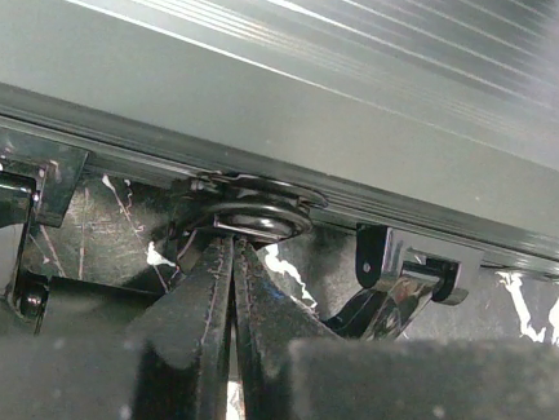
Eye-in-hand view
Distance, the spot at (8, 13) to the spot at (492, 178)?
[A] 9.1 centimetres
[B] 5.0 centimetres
A
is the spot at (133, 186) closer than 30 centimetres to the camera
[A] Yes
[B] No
A
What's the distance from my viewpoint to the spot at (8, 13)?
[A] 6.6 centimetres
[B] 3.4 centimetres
A
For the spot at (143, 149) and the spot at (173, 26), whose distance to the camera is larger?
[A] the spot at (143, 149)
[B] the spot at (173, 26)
A
